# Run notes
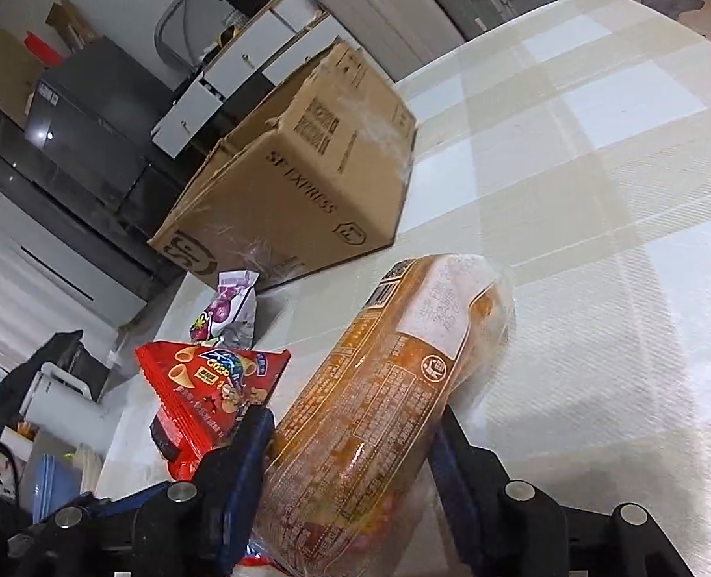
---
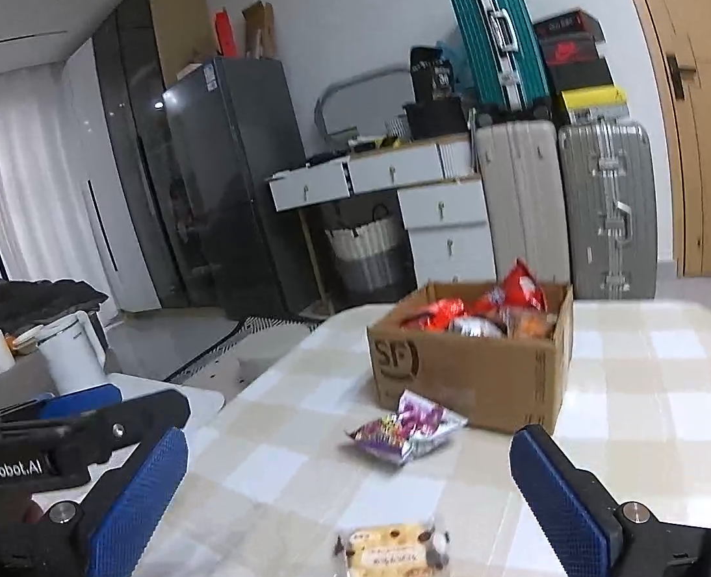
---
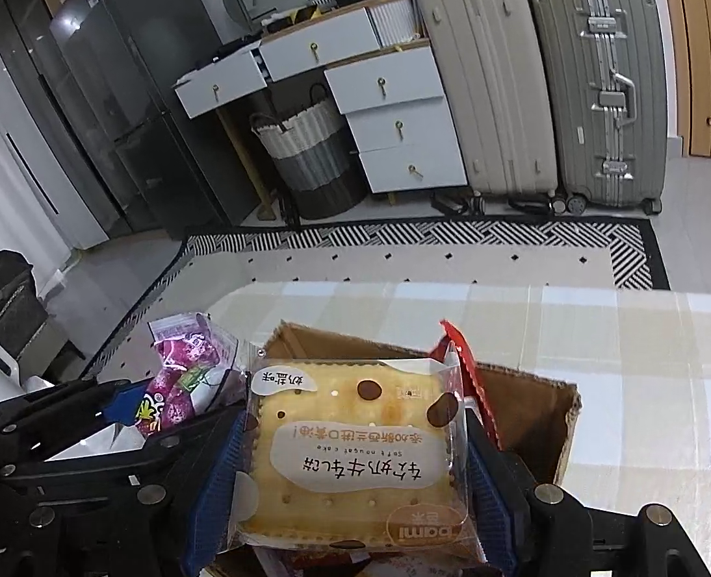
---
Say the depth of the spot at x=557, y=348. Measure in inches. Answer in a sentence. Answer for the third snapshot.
From the look of it, the spot at x=557, y=348 is 12.5 inches from the camera.
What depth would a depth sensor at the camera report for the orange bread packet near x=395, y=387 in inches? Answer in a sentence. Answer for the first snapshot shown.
The distance from the camera to the orange bread packet near x=395, y=387 is 4.3 inches.
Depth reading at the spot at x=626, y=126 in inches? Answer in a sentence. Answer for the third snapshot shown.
The spot at x=626, y=126 appears at a camera distance of 37.0 inches.
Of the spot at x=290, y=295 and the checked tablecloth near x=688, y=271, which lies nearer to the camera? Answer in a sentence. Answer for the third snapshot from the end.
Between the spot at x=290, y=295 and the checked tablecloth near x=688, y=271, the one more in the foreground is the checked tablecloth near x=688, y=271.
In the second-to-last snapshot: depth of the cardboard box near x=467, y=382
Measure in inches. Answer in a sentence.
From the look of it, the cardboard box near x=467, y=382 is 15.6 inches from the camera.
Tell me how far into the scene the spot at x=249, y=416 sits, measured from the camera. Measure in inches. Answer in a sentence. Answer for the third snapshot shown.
The image puts the spot at x=249, y=416 at a depth of 4.2 inches.
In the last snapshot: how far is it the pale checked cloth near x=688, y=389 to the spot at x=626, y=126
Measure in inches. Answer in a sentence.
The distance of the pale checked cloth near x=688, y=389 from the spot at x=626, y=126 is about 42.0 inches.
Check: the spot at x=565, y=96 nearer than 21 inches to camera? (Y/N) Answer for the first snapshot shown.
Y
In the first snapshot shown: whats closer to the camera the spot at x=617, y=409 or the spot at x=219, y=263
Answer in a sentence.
From the camera's viewpoint, the closer of the spot at x=617, y=409 and the spot at x=219, y=263 is the spot at x=617, y=409.
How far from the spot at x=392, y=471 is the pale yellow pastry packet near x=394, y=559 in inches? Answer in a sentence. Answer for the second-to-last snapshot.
Going straight from the pale yellow pastry packet near x=394, y=559 to the spot at x=392, y=471 covers 4.8 inches.
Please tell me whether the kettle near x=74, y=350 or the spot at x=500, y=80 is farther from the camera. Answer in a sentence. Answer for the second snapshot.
Of the kettle near x=74, y=350 and the spot at x=500, y=80, the one farther from the camera is the spot at x=500, y=80.
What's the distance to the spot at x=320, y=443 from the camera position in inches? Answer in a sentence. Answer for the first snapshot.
From the lens, the spot at x=320, y=443 is about 4.0 inches away.
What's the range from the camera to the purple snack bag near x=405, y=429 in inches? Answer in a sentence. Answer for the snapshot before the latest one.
From where the picture was taken, the purple snack bag near x=405, y=429 is about 15.4 inches away.
